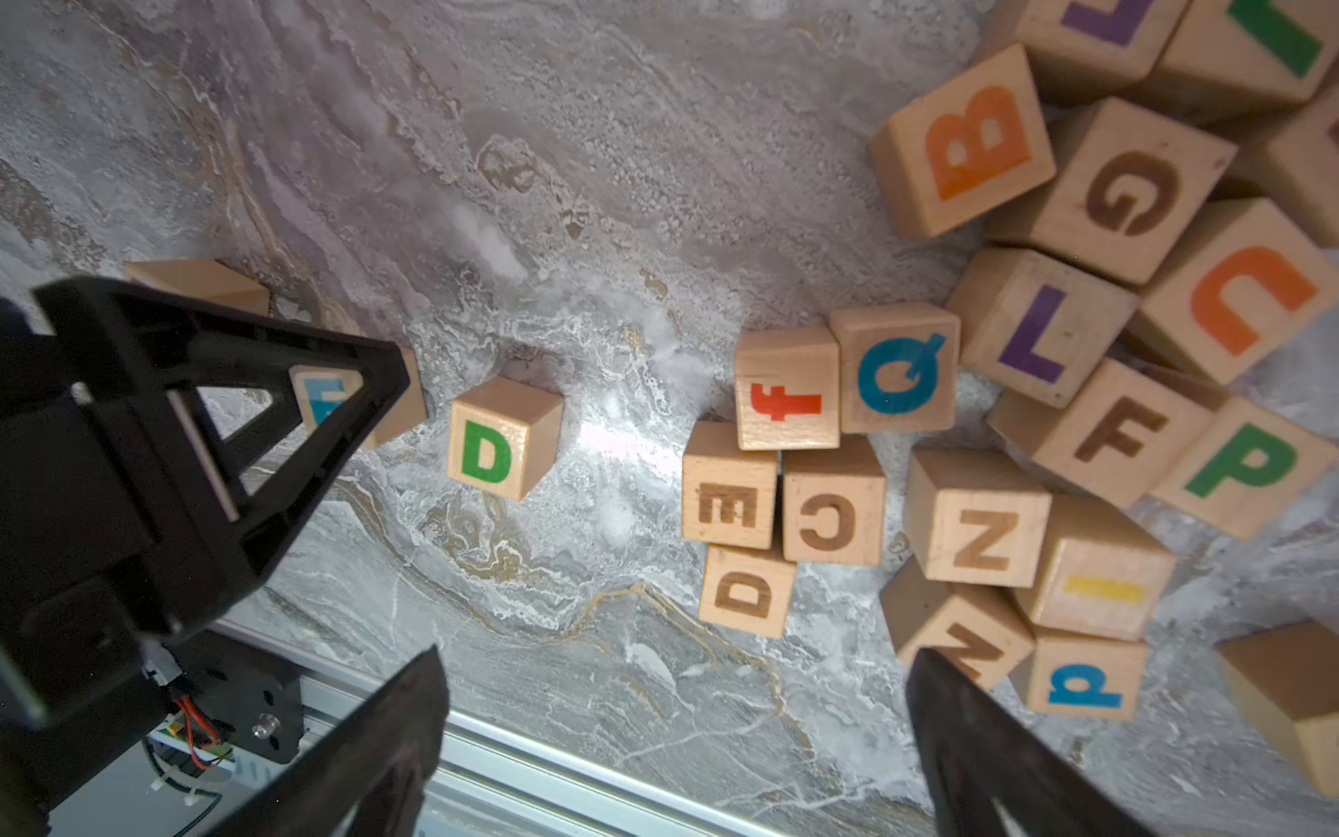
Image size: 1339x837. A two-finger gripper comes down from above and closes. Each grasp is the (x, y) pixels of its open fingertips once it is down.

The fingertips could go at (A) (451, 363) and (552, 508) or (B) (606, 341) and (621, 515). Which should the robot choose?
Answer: A

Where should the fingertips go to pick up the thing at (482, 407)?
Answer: [[439, 418], [596, 474]]

